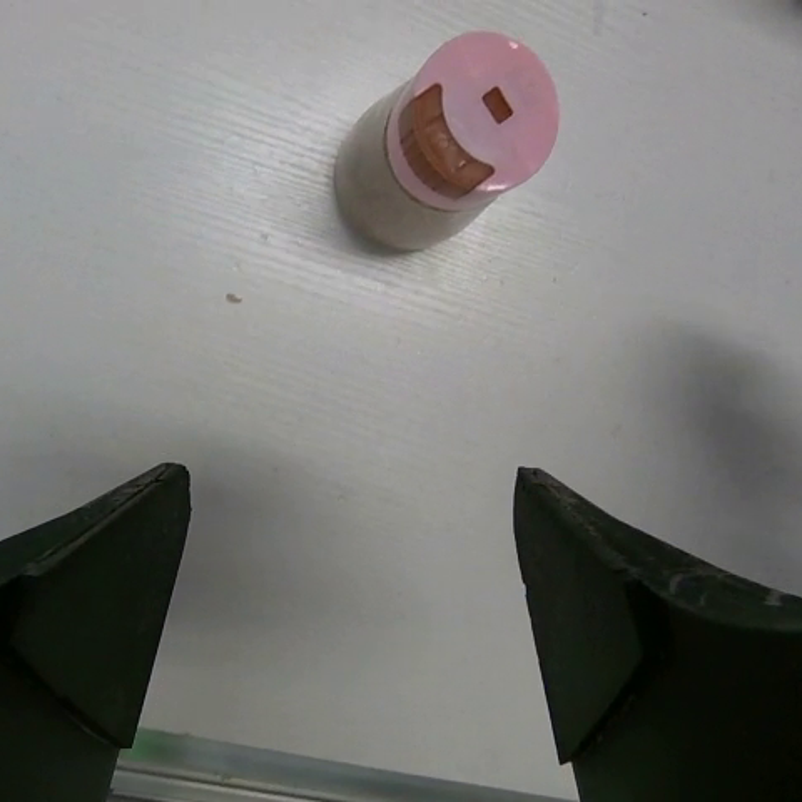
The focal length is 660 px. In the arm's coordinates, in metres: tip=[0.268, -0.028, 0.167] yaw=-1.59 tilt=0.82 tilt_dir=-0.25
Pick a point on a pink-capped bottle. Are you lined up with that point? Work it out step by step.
Pink-capped bottle: pixel (468, 129)
Where the gripper would land, going straight down: (285, 413)
Gap right in the image ≈ 0.045 m
Gap up in the image ≈ 0.094 m
Image right, in the arm's axes = (cos(yaw), sin(yaw)) = (cos(-1.59), sin(-1.59)) = (-0.019, -1.000)
Image up, in the arm's axes = (-sin(yaw), cos(yaw)) = (1.000, -0.019)
Move = gap right · image right + gap up · image up = 0.045 · (-0.019, -1.000) + 0.094 · (1.000, -0.019) = (0.093, -0.047) m
New position = tip + move = (0.268, -0.028) + (0.093, -0.047) = (0.361, -0.075) m
Distance to move = √(0.093² + (-0.047)²) = 0.104 m
Lined up (within 0.02 m)? 0.104 ≥ 0.02, so no
